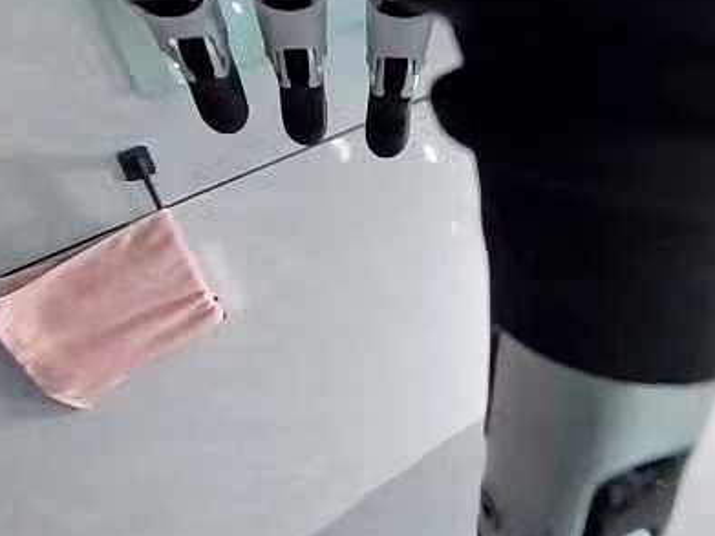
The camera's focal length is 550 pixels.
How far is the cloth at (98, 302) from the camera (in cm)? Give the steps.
Physical size: about 17.7 cm
Opposite edges: (75, 257), (132, 369)
Size in the image = sqrt((132 - 75)^2 + (369 - 257)^2) = 126 px
Distance = focal length * physical size / size in the image = 550 * 17.7 / 126 = 77.3 cm
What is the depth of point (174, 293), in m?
0.793
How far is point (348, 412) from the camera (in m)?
1.027
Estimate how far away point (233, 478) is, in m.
0.949
